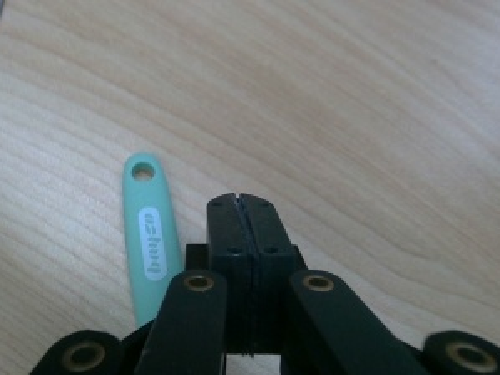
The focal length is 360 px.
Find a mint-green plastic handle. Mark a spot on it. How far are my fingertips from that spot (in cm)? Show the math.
Where the fingertips would meet: at (235, 221), depth ~ 11.2 cm
Mint-green plastic handle: at (147, 233), depth ~ 12.2 cm
Ahead = object depth - fingertip depth = 12.2 - 11.2 = 1.0 cm
Right of the fingertips ~ -2.8 cm
Down from the fingertips ~ 0.4 cm
Total distance = sqrt(ahead**2 + right**2 + down**2) = sqrt(1.0**2 + (-2.8)**2 + 0.4**2) = 3.0 cm
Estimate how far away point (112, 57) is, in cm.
15.3
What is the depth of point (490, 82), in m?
0.176
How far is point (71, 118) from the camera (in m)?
0.141
